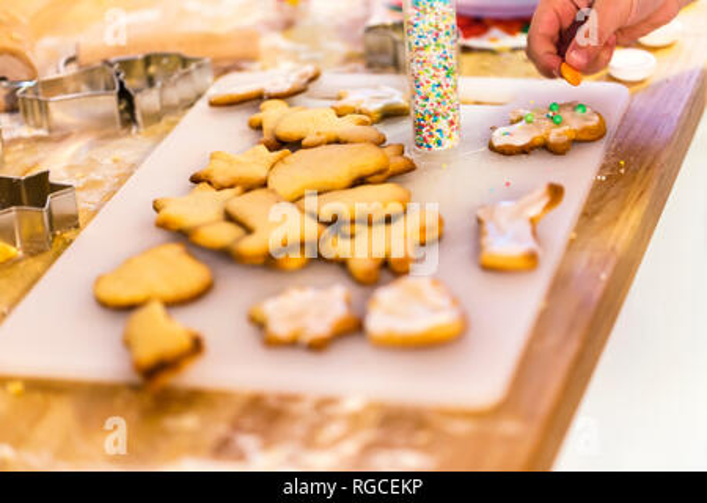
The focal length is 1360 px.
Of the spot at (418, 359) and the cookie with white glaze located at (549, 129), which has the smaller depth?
the spot at (418, 359)
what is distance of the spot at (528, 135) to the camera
757 mm
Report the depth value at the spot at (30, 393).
631 mm
